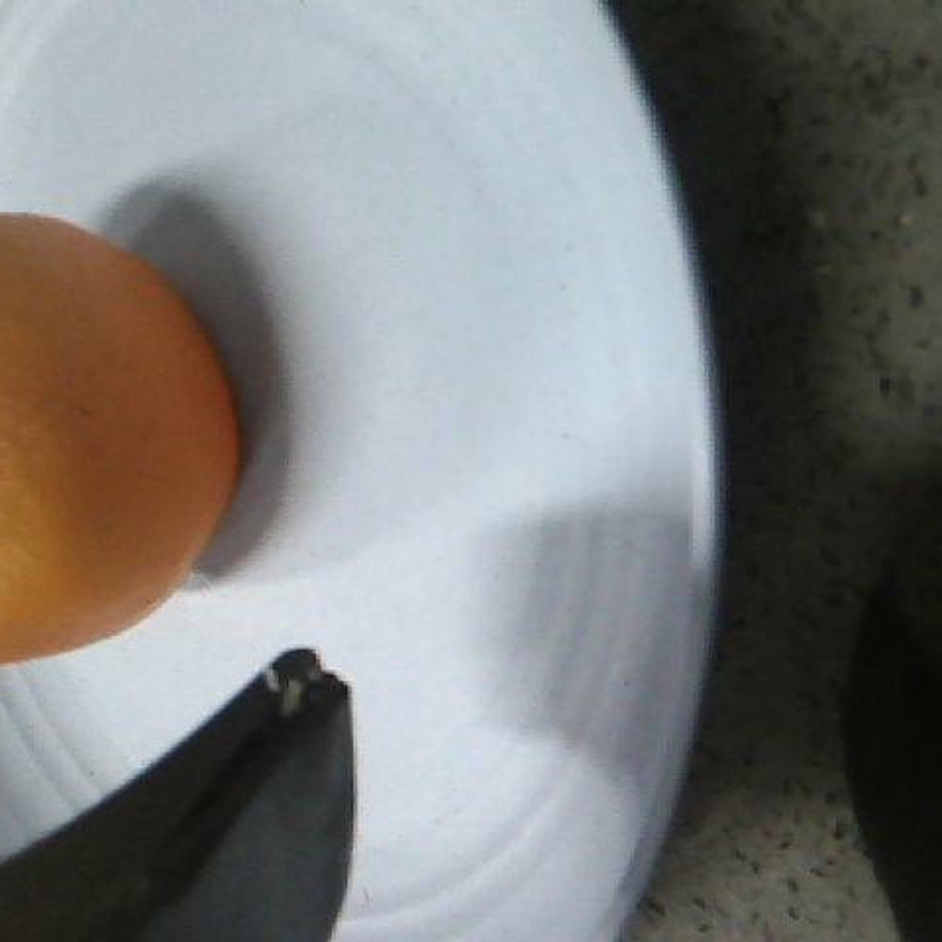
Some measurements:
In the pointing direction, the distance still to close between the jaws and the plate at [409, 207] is 5.6 cm.
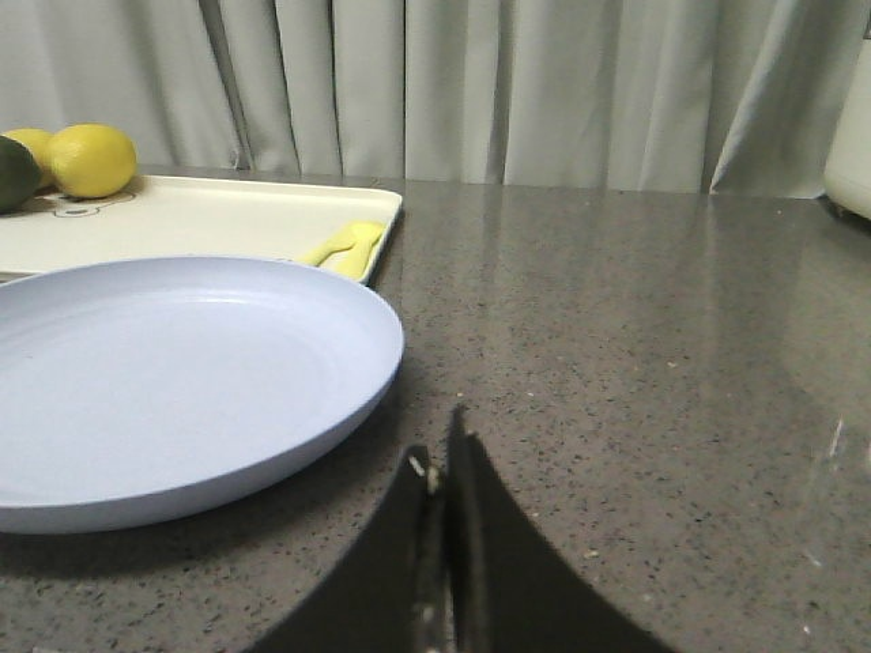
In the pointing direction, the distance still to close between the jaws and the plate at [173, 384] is 18.5 cm.
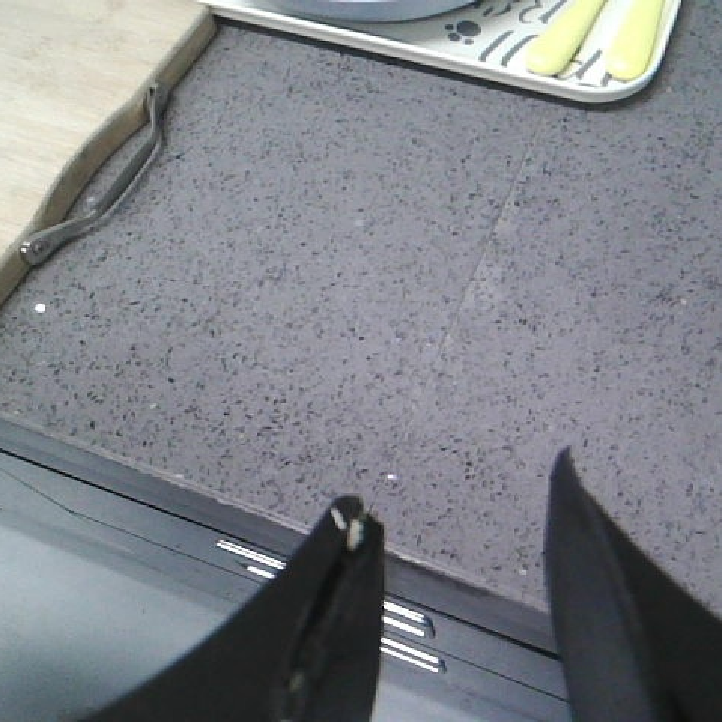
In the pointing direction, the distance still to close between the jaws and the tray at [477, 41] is 33.7 cm.
